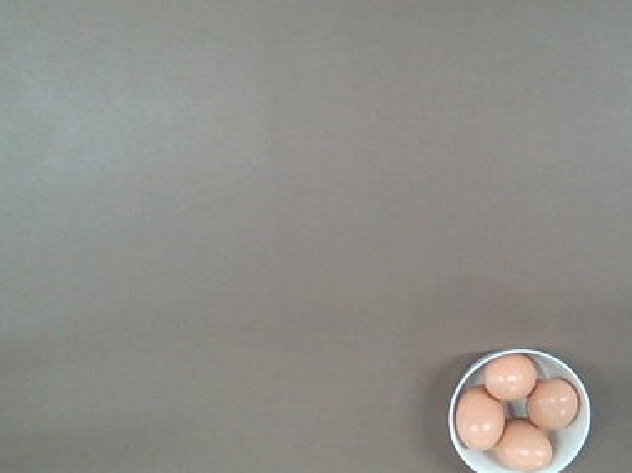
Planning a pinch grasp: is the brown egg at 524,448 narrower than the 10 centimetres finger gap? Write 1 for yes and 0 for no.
1
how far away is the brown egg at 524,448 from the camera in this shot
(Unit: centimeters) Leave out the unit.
52.9
